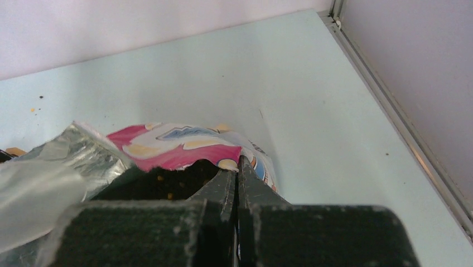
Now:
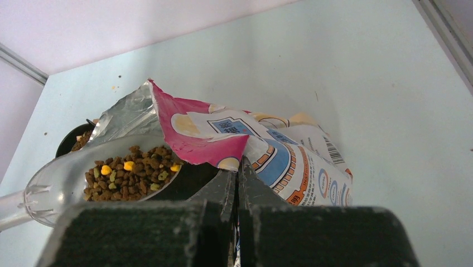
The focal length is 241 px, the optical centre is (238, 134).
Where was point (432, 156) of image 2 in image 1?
[360, 161]
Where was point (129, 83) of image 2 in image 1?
[55, 105]
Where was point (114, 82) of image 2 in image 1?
[34, 103]
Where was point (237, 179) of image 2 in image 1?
on the gripper
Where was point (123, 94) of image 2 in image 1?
[47, 117]
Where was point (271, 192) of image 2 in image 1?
on the gripper
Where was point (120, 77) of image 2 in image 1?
[41, 97]
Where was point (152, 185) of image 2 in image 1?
hidden
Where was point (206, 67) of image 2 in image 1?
[147, 86]
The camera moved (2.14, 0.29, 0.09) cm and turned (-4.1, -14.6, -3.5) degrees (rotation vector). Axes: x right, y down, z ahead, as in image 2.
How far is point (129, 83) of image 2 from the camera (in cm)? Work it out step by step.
In image 1: (55, 105)
Lens distortion: small
Without the rotation = (55, 105) rotated by (4.1, 14.6, 3.5) degrees = (138, 84)
Parallax in x = 138 − 129 = 9 px, too small to triangulate
Depth ≈ 68.8 cm
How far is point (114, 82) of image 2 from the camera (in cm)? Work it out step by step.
In image 1: (34, 103)
Lens distortion: small
Without the rotation = (34, 103) rotated by (4.1, 14.6, 3.5) degrees = (123, 82)
Parallax in x = 123 − 114 = 9 px, too small to triangulate
Depth ≈ 71.3 cm
